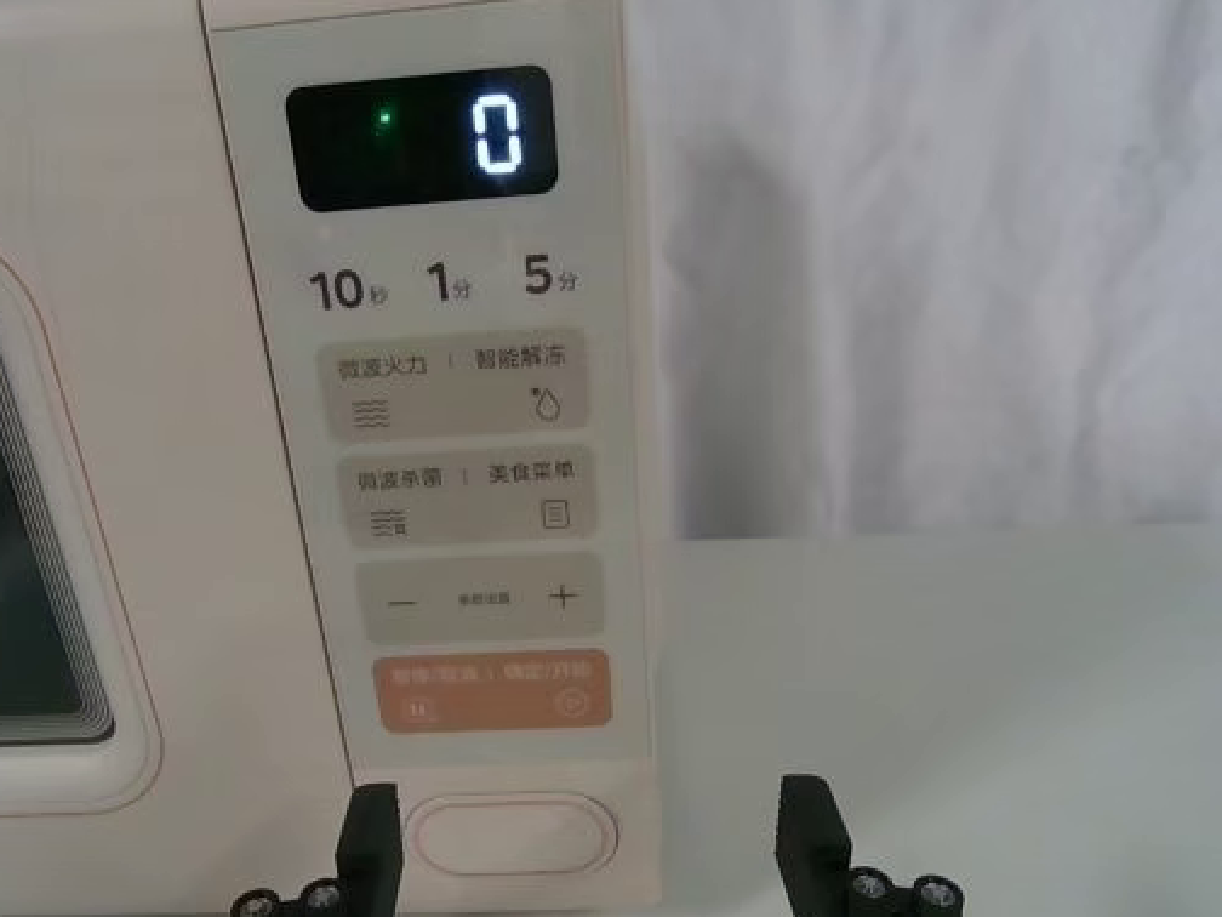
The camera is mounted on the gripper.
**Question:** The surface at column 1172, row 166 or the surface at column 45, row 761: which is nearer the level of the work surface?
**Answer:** the surface at column 45, row 761

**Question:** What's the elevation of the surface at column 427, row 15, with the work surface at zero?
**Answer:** around 24.0 centimetres

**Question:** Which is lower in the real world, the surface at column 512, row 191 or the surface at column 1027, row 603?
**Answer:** the surface at column 1027, row 603

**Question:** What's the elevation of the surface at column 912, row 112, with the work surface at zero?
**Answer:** around 19.6 centimetres

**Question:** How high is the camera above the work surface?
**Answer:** around 22.9 centimetres

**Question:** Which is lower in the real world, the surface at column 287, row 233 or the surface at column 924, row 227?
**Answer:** the surface at column 924, row 227

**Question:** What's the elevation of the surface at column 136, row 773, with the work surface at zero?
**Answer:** around 6.4 centimetres

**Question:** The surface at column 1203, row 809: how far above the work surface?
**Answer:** around 0.0 centimetres

